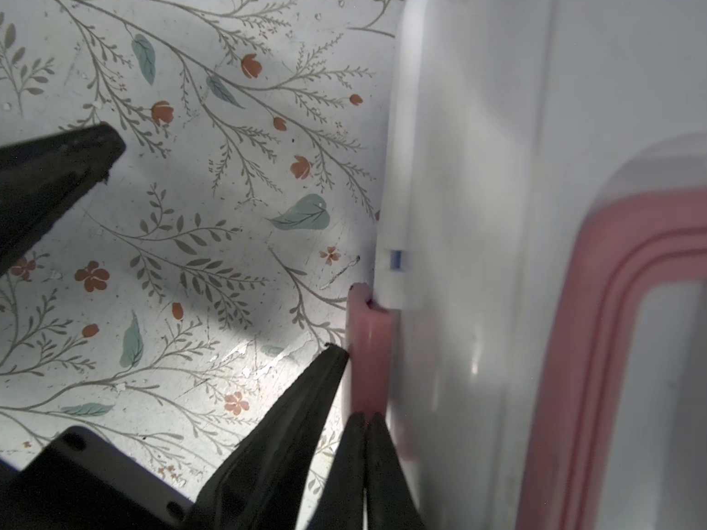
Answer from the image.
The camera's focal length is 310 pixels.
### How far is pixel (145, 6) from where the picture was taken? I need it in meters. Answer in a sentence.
Pixel (145, 6) appears at a camera distance of 0.16 m.

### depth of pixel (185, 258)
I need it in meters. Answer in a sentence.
Looking through the camera, pixel (185, 258) is about 0.18 m away.

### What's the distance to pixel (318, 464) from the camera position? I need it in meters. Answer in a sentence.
Looking through the camera, pixel (318, 464) is about 0.20 m away.

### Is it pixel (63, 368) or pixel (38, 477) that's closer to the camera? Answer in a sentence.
Measured from the camera, the closer of pixel (63, 368) and pixel (38, 477) is pixel (38, 477).

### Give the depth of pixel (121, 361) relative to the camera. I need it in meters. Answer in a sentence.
The camera's distance to pixel (121, 361) comes out to 0.19 m.

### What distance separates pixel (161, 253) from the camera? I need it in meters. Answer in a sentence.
From the lens, pixel (161, 253) is about 0.18 m away.

